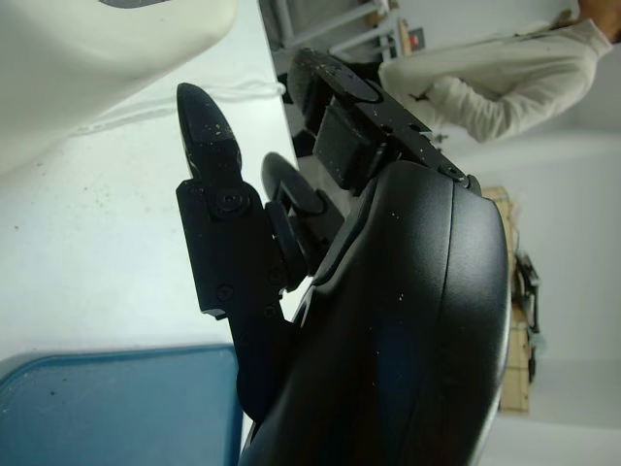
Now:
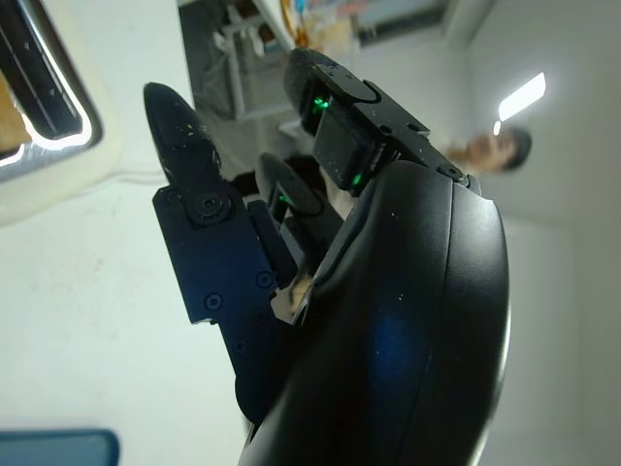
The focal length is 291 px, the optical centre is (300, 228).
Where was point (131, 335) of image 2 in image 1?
hidden
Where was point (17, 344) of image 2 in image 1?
[140, 266]
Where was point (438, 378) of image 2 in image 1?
on the gripper
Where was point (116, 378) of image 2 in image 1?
hidden
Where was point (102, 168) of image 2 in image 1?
[228, 16]
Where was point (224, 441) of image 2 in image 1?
hidden
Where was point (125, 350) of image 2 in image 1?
hidden
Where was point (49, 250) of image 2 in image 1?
[151, 172]
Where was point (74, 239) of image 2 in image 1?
[172, 161]
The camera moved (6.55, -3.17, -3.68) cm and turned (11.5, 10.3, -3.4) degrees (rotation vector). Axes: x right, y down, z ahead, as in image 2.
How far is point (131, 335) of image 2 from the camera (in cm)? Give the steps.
Match in image 1: hidden, so can't triangulate
Depth by eye ≈ 36.6 cm
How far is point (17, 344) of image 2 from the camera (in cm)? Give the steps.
Match in image 1: (140, 266)
Lens distortion: too large to triangulate
Depth by eye ≈ 25.6 cm
